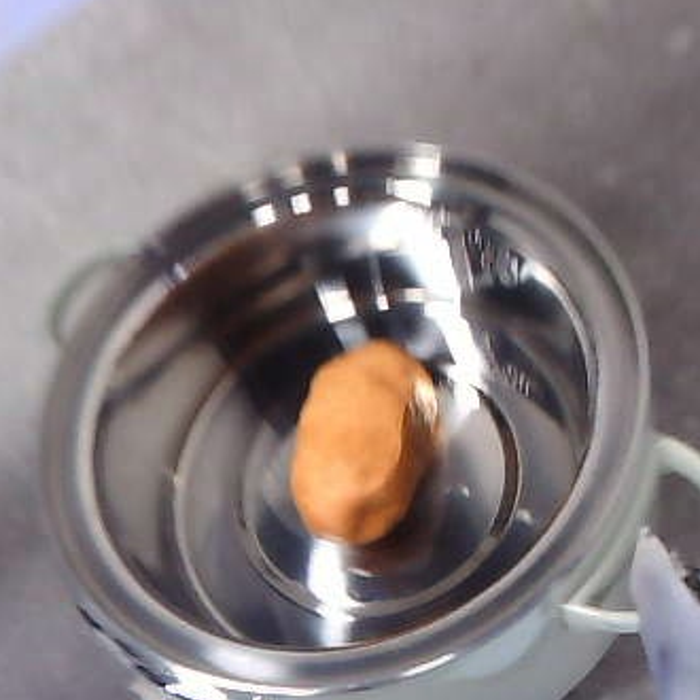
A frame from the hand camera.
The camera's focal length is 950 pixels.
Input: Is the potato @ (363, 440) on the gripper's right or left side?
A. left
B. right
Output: B
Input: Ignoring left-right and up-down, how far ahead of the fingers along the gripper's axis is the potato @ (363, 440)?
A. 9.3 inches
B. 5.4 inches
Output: A
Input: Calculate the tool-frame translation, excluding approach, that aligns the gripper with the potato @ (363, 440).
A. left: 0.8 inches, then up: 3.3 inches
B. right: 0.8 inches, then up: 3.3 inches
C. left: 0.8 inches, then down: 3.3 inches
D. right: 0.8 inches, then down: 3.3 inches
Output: D
